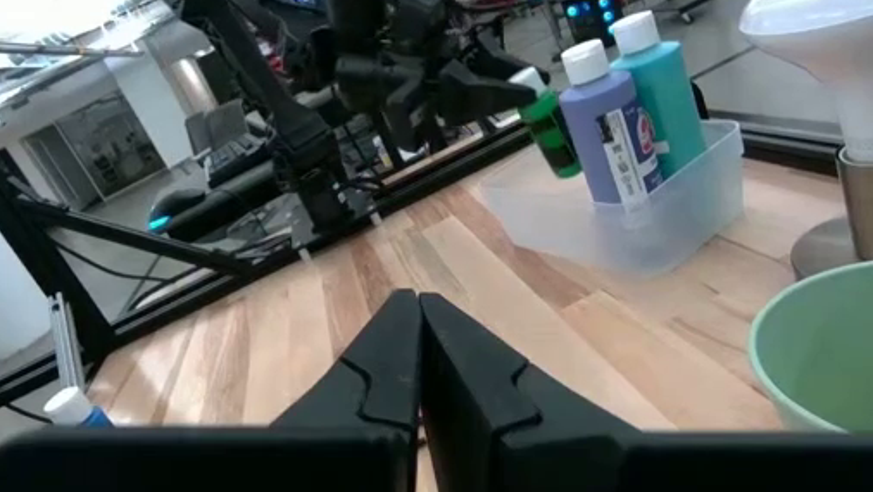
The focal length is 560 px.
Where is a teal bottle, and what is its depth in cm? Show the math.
Pixel: (651, 59)
Edge pixels: (628, 18), (694, 157)
Size in pixels = √((694 - 628)² + (157 - 18)²) = 154 px
Real size ≈ 10.9 cm
Distance = focal length × real size / size in pixels = 560 × 10.9 / 154 = 39.6 cm
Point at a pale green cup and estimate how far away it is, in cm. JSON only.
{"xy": [835, 328], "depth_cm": 18.2}
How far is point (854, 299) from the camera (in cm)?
18.0
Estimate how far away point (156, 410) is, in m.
0.559
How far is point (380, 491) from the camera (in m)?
0.035
